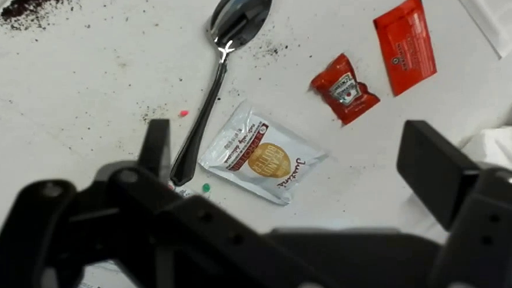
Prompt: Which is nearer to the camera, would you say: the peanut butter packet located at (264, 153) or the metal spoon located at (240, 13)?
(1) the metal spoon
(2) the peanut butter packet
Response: (1)

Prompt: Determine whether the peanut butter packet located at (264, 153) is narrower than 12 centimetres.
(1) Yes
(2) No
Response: (1)

